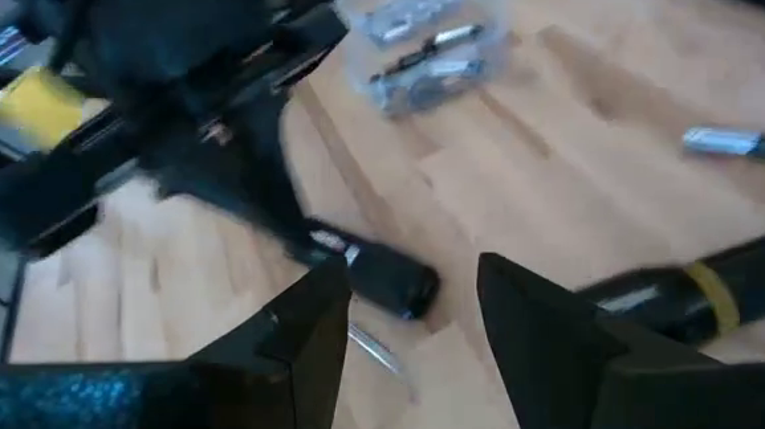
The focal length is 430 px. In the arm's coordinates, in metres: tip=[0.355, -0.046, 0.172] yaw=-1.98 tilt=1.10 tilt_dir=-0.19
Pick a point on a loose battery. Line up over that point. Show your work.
Loose battery: pixel (732, 144)
Where the gripper would land: (519, 421)
Gap right in the image ≈ 0.161 m
Gap up in the image ≈ 0.141 m
Image right, in the arm's axes = (cos(yaw), sin(yaw)) = (cos(-1.98), sin(-1.98)) = (-0.398, -0.917)
Image up, in the arm's axes = (-sin(yaw), cos(yaw)) = (0.917, -0.398)
Move = gap right · image right + gap up · image up = 0.161 · (-0.398, -0.917) + 0.141 · (0.917, -0.398) = (0.065, -0.204) m
New position = tip + move = (0.355, -0.046) + (0.065, -0.204) = (0.420, -0.250) m
Length of the move = √(0.065² + (-0.204)²) = 0.214 m
Already lined up (within 0.02 m)? 0.214 ≥ 0.02, so no
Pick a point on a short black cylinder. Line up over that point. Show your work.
Short black cylinder: pixel (370, 274)
Where the gripper would land: (519, 421)
Gap right in the image ≈ -0.079 m
Gap up in the image ≈ 0.095 m
Image right, in the arm's axes = (cos(yaw), sin(yaw)) = (cos(-1.98), sin(-1.98)) = (-0.398, -0.917)
Image up, in the arm's axes = (-sin(yaw), cos(yaw)) = (0.917, -0.398)
Move = gap right · image right + gap up · image up = -0.079 · (-0.398, -0.917) + 0.095 · (0.917, -0.398) = (0.119, 0.035) m
New position = tip + move = (0.355, -0.046) + (0.119, 0.035) = (0.474, -0.011) m
Length of the move = √(0.119² + 0.035²) = 0.124 m
Already lined up (within 0.02 m)? 0.124 ≥ 0.02, so no
